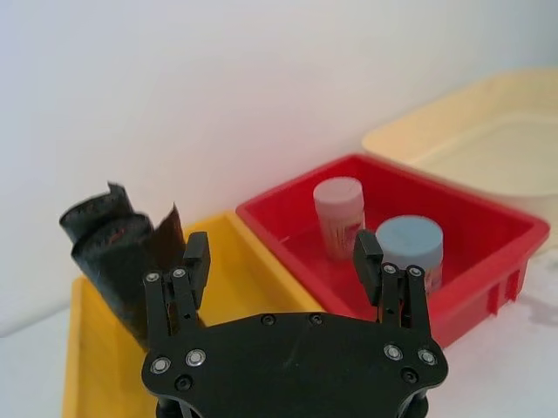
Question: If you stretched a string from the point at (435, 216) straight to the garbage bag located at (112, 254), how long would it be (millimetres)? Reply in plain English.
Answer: The vector from the point at (435, 216) to the garbage bag located at (112, 254) has a length of 299 millimeters.

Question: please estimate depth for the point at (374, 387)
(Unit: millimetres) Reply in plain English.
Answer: The point at (374, 387) lies at roughly 92 millimeters from the camera.

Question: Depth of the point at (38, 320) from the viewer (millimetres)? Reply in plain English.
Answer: Seen from the camera, the point at (38, 320) lies at a depth of 429 millimeters.

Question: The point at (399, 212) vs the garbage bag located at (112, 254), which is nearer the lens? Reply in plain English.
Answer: Between the garbage bag located at (112, 254) and the point at (399, 212), the nearer to the camera turns out to be the garbage bag located at (112, 254).

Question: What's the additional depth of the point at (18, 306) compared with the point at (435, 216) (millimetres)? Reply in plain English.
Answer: The point at (18, 306) is farther from the camera than the point at (435, 216) by 66 millimeters.

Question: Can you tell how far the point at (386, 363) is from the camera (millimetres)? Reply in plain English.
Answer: The image puts the point at (386, 363) at a depth of 99 millimeters.

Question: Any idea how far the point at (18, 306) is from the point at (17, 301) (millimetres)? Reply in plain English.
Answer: Taking depth into account, the point at (18, 306) and the point at (17, 301) are 7 millimeters apart.

